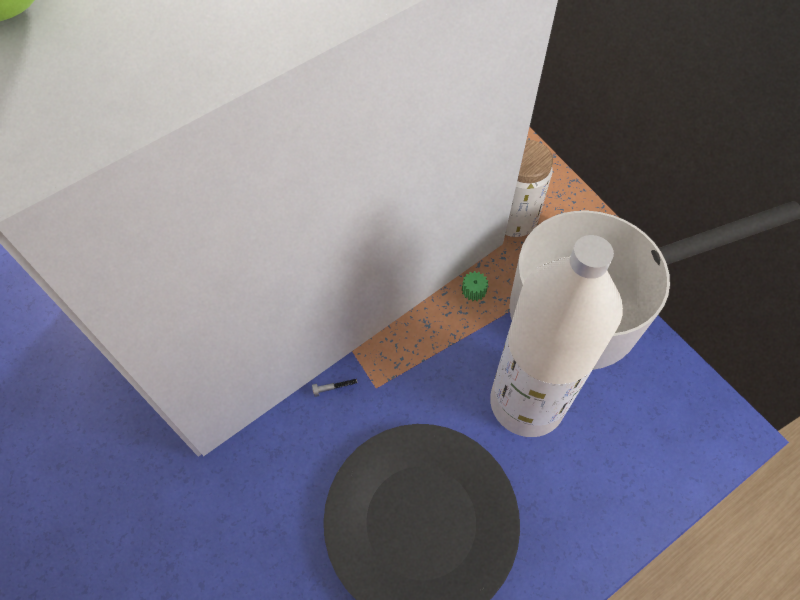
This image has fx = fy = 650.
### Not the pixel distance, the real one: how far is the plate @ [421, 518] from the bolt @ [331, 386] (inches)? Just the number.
7

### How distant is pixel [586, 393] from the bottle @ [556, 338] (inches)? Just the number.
10

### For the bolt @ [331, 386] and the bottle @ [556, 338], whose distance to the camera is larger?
bolt

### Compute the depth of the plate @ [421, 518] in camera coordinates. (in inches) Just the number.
27

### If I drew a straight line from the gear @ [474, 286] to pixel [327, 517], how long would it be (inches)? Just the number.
13

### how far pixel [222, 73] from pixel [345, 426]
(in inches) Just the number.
18

